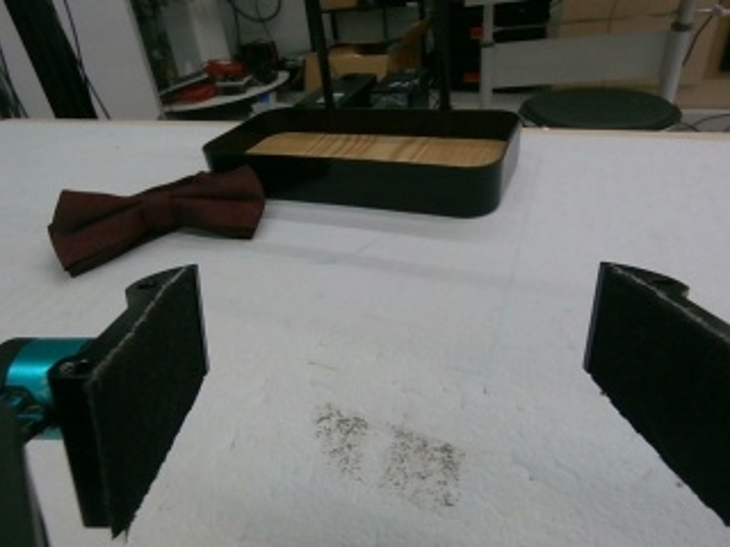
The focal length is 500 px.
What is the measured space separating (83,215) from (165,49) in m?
3.13

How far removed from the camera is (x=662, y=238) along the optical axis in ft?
0.79

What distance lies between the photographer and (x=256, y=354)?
0.20 meters

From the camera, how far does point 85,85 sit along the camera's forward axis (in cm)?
132.4

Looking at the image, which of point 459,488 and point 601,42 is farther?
point 601,42

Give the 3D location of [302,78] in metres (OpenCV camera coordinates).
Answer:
(-0.396, -1.225, 3.092)

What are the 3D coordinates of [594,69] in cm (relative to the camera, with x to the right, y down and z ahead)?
(75.4, -67.4, 165.7)

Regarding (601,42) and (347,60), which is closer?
(601,42)

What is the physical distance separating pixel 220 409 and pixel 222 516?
0.139 feet

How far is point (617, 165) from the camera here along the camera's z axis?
0.31 metres

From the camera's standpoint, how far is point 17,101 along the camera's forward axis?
3.843ft

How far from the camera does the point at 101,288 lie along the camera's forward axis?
253mm

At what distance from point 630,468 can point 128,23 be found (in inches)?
106.46

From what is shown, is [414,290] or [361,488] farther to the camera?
[414,290]

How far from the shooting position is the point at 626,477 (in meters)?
0.14

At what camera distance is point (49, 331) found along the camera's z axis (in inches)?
8.89

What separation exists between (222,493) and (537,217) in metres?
0.20

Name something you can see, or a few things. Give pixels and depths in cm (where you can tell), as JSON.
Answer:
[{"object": "bow tie", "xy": [160, 213]}, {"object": "tray", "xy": [377, 181], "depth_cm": 28.2}]
